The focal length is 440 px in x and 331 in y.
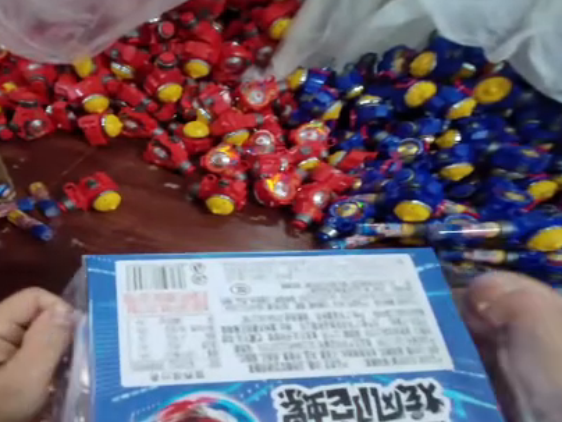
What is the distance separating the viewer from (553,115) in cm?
77.1

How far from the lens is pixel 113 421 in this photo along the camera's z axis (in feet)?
0.54

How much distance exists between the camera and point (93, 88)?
642 millimetres

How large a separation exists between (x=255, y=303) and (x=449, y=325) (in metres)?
0.11

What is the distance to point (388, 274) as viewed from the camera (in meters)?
0.26

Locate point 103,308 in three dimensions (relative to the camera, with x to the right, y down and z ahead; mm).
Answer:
(-87, 62, 199)

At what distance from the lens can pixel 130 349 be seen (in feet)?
0.61

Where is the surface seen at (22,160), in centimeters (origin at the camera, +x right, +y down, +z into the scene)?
(-37.7, -10.6, 61.0)

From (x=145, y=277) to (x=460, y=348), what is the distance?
17.2 centimetres

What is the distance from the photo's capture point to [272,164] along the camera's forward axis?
655mm

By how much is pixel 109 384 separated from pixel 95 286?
0.215 ft

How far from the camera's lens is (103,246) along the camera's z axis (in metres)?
0.52

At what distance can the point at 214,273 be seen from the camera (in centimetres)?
23.0

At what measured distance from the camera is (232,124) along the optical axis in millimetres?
682

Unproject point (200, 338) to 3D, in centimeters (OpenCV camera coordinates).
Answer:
(-3.7, 8.2, 20.3)
